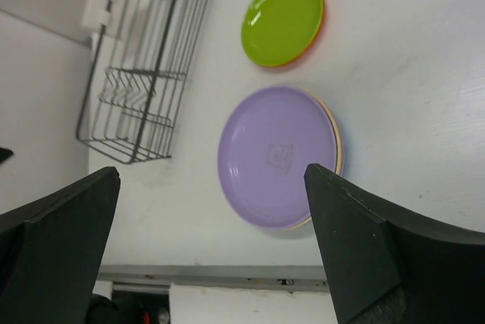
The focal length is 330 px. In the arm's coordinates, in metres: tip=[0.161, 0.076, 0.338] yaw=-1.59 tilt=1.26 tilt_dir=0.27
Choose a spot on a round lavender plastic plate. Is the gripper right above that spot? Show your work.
Round lavender plastic plate: pixel (279, 131)
Where the gripper would land: (400, 200)
Offset right in the picture ≈ -0.141 m
Offset up in the picture ≈ 0.104 m
Picture right, in the arm's axes = (cos(yaw), sin(yaw)) = (cos(-1.59), sin(-1.59)) = (-0.019, -1.000)
Picture up, in the arm's axes = (-sin(yaw), cos(yaw)) = (1.000, -0.019)
Move = offset right * picture right + offset up * picture up = -0.141 * (-0.019, -1.000) + 0.104 * (1.000, -0.019) = (0.107, 0.139) m
Target = tip + move = (0.161, 0.076) + (0.107, 0.139) = (0.268, 0.215) m
Length of the move = sqrt(0.107^2 + 0.139^2) = 0.175 m
Lined up (within 0.02 m)? 0.175 >= 0.02, so no
